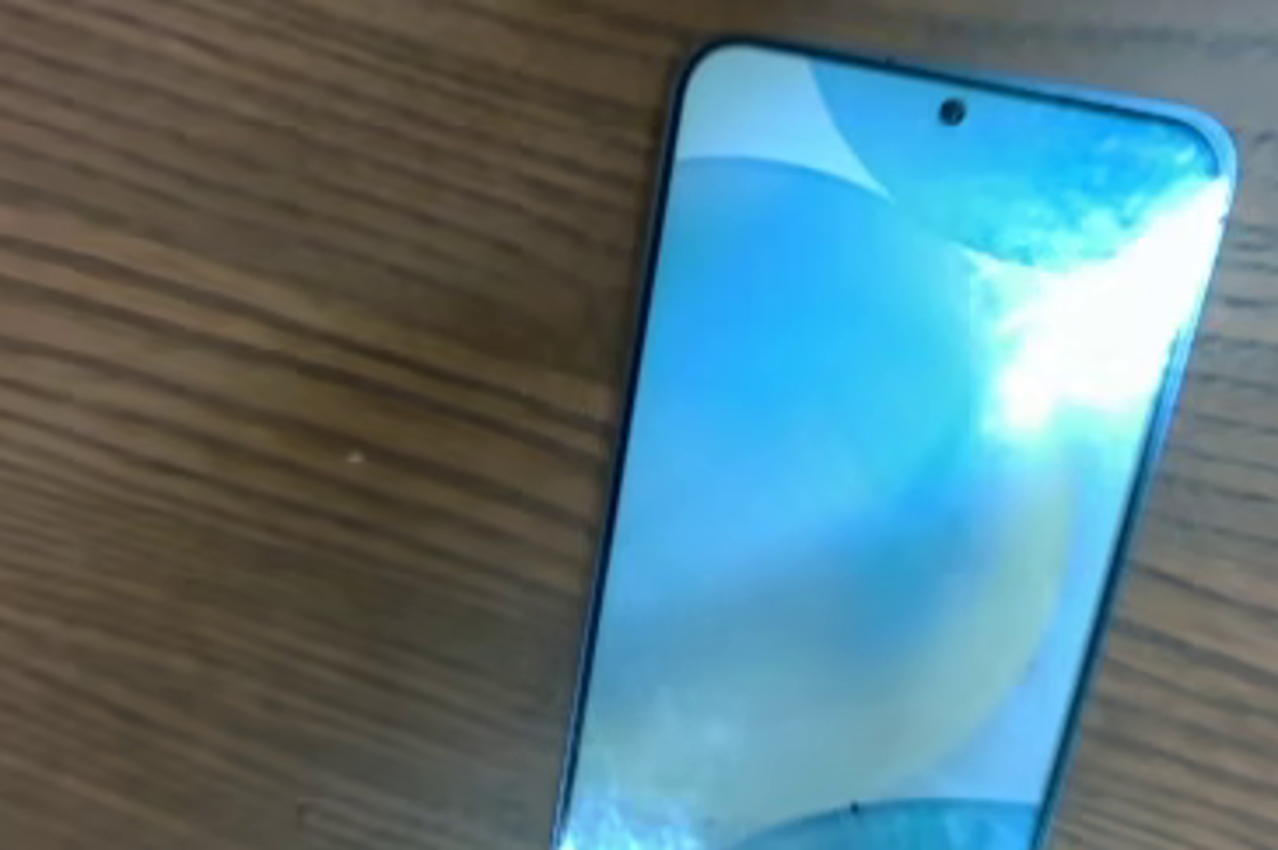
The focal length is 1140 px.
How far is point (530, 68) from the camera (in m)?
0.162
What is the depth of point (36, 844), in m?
0.203
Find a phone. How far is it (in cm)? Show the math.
Position in the image: (929, 264)
Endpoints: (609, 514), (1103, 613)
Span in the image = sqrt((1103 - 609)**2 + (613 - 514)**2) = 504 px
Physical span ~ 7.3 cm
Distance from the camera = focal length * physical span / span in the image = 1140 * 7.3 / 504 = 16.5 cm
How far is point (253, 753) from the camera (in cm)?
19.5
